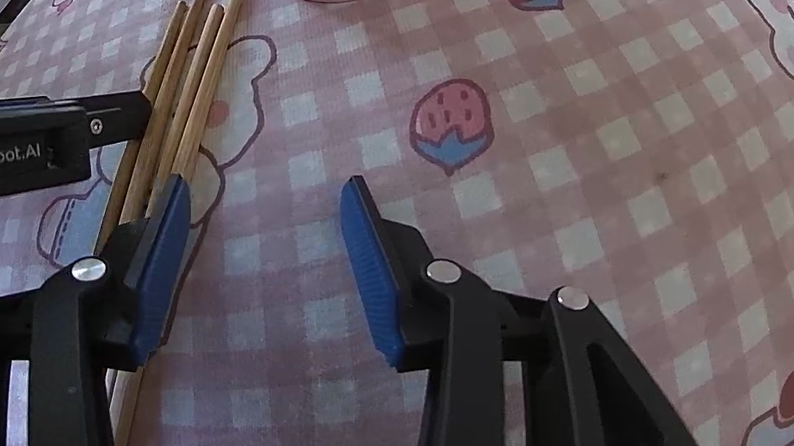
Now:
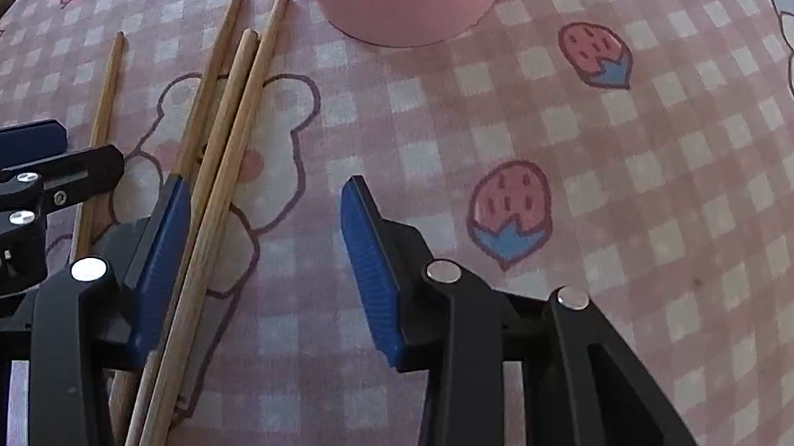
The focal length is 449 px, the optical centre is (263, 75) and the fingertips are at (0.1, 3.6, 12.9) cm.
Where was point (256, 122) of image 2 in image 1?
[221, 78]
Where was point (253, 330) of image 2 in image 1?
[220, 253]
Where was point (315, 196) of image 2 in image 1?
[273, 130]
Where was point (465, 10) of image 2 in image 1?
out of view
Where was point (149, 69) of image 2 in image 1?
[134, 50]
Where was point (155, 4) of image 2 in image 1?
out of view
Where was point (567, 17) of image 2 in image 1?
out of view
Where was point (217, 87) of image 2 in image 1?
[188, 56]
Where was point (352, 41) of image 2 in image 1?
[303, 2]
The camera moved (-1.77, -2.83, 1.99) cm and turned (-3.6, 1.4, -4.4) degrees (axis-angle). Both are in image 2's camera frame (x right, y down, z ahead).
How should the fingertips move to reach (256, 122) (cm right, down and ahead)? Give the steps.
Match in image 1: (221, 78)
Lens distortion: small
With the camera's turn undone = (221, 78) rotated by (3.6, -1.4, 4.4) degrees = (211, 46)
Parallax in y = 46 - 122 = -76 px
Pixels from centre = 46 - 75 = -29 px
Depth = (focal length * move down - pixels from centre * move ahead) / parallax = (449 * (-2.83) - (-29) * 1.99) / (-76) = (-1270.67 - (-57.71)) / (-76) = -1212.96 / (-76) = 16.0 cm
Right of the camera = (x - centre x) * depth / focal length = (256 - 263) * 16.0 / 449 = -0.2 cm
Down from the camera = (y - centre y) * depth / focal length = (122 - 75) * 16.0 / 449 = 1.7 cm
From the fingertips = (right, down, depth) - fingertips = (-0.2, 1.7, 16.0) - (0.1, 3.6, 12.9) = (-0.3, -1.9, 3.1) cm
Would closing now pinch that exact spot? no
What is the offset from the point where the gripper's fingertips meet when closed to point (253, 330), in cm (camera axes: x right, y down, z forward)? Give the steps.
Match in image 1: (220, 253)
Lens distortion: too large to triangulate
Estimated depth: about 11.5 cm
Right of the camera: about -0.3 cm
Down from the camera: about 7.4 cm
From the fingertips = (right, down, depth) - fingertips = (-0.3, 7.4, 11.5) - (0.1, 3.6, 12.9) = (-0.4, 3.8, -1.4) cm
Would closing now pinch that exact spot? no
